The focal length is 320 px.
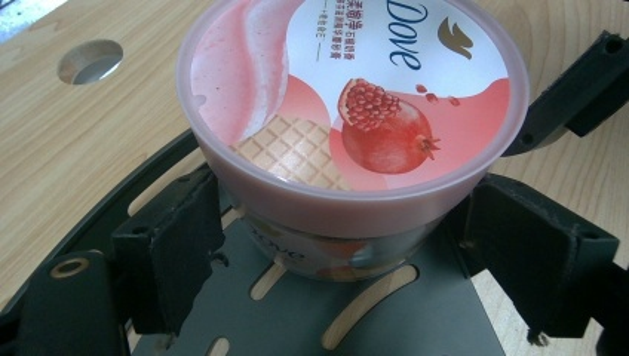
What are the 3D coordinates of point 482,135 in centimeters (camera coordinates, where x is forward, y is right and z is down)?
(7.1, 3.7, -0.9)

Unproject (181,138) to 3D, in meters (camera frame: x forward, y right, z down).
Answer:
(0.156, -0.065, -0.019)

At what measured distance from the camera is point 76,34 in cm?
26.4

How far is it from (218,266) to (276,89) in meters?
0.115

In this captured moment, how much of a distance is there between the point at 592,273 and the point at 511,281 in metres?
0.019

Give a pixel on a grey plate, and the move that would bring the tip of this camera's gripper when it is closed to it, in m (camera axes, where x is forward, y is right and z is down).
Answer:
(297, 318), offset (0.035, -0.018, 0.057)

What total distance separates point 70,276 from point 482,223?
0.092 meters

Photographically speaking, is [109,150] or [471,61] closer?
[471,61]

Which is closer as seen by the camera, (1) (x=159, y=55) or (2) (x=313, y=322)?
(2) (x=313, y=322)

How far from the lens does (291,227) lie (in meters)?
0.077

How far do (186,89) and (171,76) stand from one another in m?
0.182

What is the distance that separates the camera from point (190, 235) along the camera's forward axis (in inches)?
3.09

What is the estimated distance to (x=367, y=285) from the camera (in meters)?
0.154

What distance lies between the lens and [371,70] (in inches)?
3.11

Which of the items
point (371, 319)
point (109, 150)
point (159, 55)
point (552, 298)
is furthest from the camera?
point (159, 55)

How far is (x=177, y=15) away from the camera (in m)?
0.268

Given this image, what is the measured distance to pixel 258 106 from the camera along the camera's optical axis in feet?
0.243

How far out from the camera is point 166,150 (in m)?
0.154
